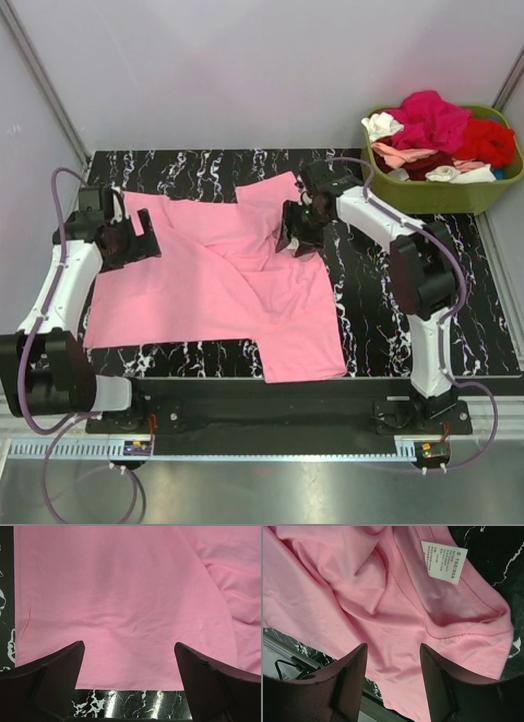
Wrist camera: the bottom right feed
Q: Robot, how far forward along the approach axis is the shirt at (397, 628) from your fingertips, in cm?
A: 6.0 centimetres.
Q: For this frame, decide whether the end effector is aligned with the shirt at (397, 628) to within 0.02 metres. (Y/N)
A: N.
